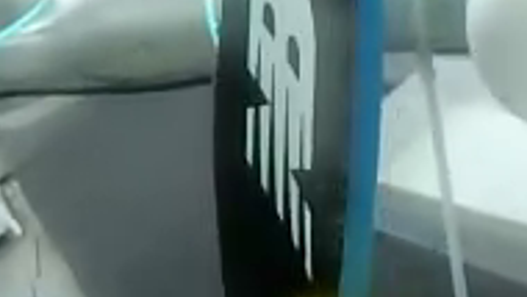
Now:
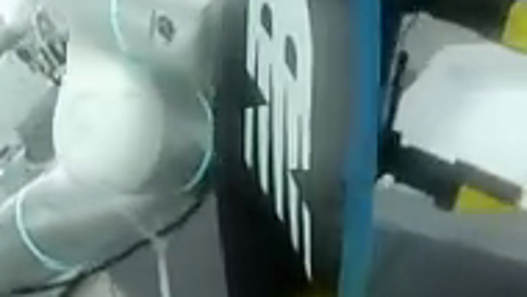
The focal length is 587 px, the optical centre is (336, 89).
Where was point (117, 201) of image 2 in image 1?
moved
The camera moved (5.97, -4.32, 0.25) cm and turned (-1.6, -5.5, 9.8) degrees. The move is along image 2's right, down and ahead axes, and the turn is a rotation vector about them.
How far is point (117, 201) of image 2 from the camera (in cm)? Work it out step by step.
In image 1: it moved, so can't triangulate
Depth ≈ 38.0 cm
